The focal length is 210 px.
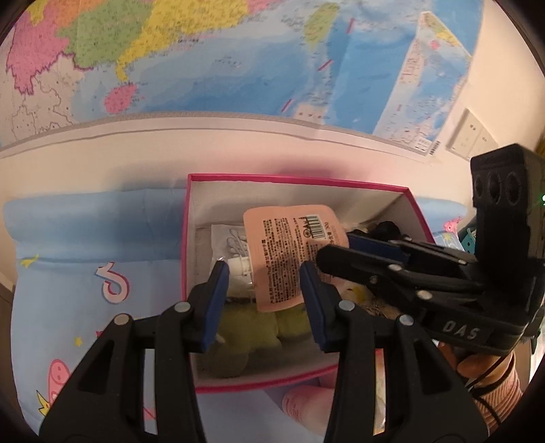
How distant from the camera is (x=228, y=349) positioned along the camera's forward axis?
0.133m

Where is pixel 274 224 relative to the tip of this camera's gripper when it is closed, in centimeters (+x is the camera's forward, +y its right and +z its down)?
(0.6, 0.7, -2.8)

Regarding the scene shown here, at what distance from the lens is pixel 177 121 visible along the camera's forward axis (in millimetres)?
171

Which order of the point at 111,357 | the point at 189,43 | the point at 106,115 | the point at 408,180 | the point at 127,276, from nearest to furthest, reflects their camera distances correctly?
1. the point at 111,357
2. the point at 189,43
3. the point at 106,115
4. the point at 127,276
5. the point at 408,180

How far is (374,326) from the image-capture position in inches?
2.63

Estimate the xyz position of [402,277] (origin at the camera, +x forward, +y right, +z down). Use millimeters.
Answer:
(80, 65, 30)

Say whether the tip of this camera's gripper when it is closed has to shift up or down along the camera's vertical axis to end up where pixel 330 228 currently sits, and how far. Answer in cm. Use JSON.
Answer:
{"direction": "up", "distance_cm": 2.5}

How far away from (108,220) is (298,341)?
252mm

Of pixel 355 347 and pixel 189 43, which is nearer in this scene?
pixel 355 347

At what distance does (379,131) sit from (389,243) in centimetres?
15.1

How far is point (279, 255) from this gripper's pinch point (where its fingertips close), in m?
0.013

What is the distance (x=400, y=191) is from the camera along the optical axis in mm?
245

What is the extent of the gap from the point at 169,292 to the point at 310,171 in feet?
0.723

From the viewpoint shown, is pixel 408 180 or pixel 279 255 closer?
pixel 279 255

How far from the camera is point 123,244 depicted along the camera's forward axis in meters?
0.227

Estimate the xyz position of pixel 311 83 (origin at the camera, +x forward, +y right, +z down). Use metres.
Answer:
(0.161, 0.043, -0.119)

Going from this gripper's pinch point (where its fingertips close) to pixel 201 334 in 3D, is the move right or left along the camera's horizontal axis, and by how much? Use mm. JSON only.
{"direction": "left", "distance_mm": 23}

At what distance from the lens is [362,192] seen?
0.776 feet

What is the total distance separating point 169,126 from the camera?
173 mm

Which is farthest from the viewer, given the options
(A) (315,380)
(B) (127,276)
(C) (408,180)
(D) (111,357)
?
(C) (408,180)

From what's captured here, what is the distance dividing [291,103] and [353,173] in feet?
0.454

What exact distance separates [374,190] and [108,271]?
0.348 meters

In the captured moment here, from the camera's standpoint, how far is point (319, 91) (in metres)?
0.167

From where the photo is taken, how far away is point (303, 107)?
18.0 cm

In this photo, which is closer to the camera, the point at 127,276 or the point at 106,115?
the point at 106,115

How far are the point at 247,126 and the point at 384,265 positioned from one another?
0.167 meters

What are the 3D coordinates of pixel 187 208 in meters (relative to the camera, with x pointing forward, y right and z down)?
(0.161, -0.061, -0.005)
